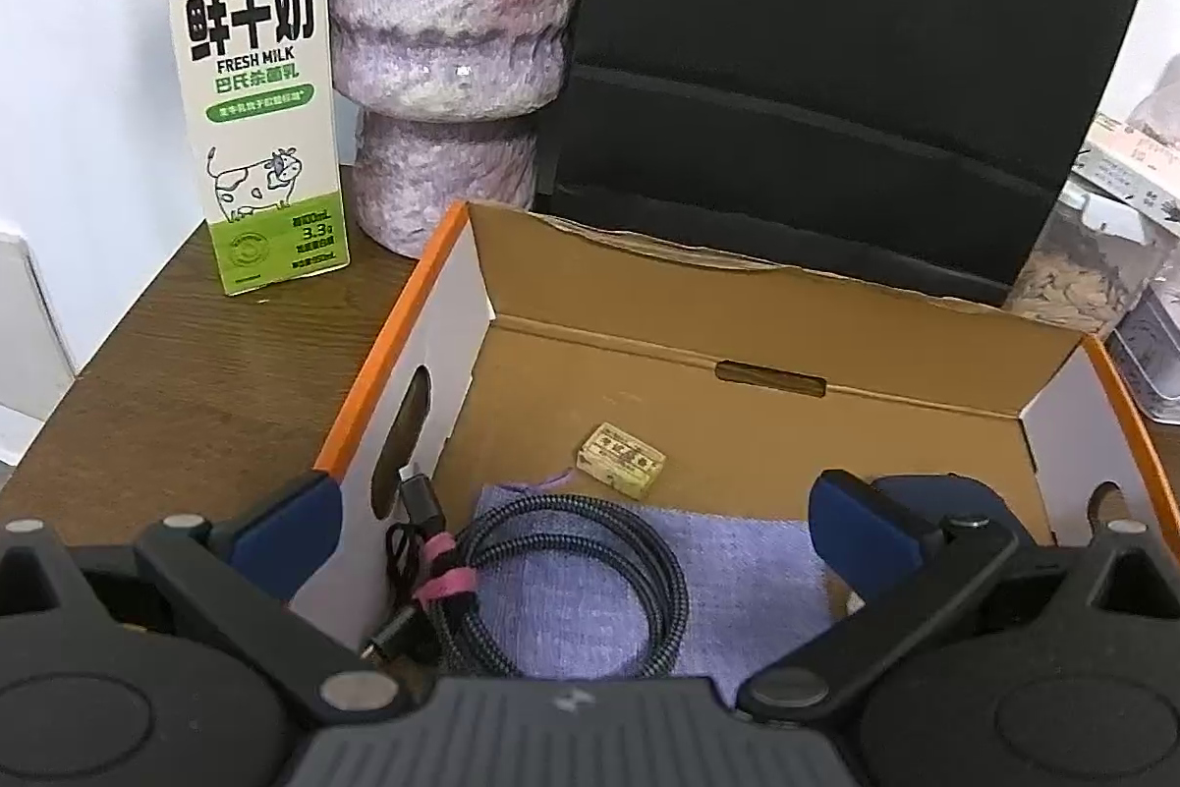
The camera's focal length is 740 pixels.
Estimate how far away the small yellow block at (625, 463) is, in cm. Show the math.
Physical size: about 3.2 cm
Edge pixels: (585, 441), (652, 479)
Size in pixels = sqrt((652 - 585)^2 + (479 - 441)^2) = 77 px
Distance from the camera = focal length * physical size / size in pixels = 740 * 3.2 / 77 = 30.8 cm
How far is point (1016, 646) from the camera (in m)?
0.059
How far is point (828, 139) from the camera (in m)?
0.327
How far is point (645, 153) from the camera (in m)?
0.349
